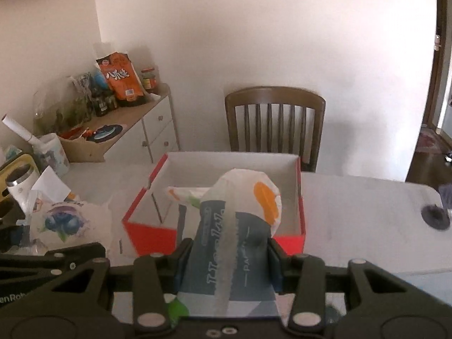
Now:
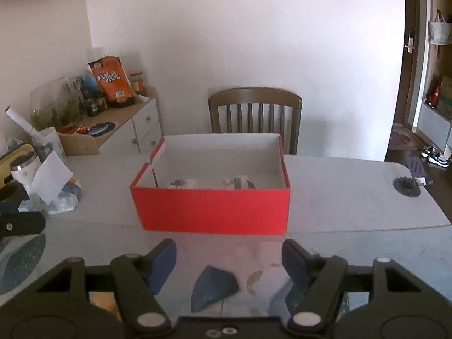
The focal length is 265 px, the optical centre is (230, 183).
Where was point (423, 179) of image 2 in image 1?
out of view
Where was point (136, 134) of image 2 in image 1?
[146, 136]
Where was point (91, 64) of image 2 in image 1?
[99, 61]
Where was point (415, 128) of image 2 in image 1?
[439, 129]
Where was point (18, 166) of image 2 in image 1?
[14, 181]
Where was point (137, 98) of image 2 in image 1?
[148, 96]
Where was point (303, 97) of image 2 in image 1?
[327, 99]
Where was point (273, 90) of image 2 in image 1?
[294, 90]
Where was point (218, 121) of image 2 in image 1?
[235, 122]
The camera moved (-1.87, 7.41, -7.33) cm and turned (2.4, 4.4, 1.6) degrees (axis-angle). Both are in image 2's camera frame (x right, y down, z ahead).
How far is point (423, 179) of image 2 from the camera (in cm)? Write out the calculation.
In image 1: out of view, so can't triangulate
Depth by eye: about 51.4 cm
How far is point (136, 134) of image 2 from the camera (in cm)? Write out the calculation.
In image 1: (146, 136)
Lens distortion: too large to triangulate
Depth by eye: about 109.5 cm
